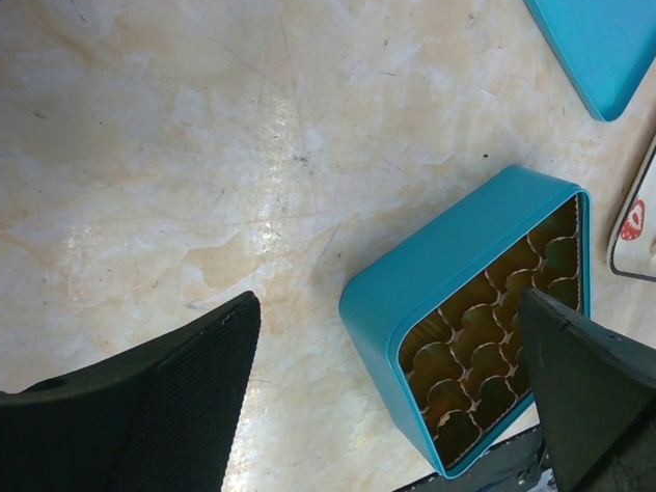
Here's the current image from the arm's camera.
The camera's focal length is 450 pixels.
> Which direction, right or left, would a robot push the teal box @ (429, 304) to get it to the tray @ (606, 30)?
Right.
> For the teal box @ (429, 304) to reach the tray @ (606, 30), which vertical direction in the image does it need to move?
Up.
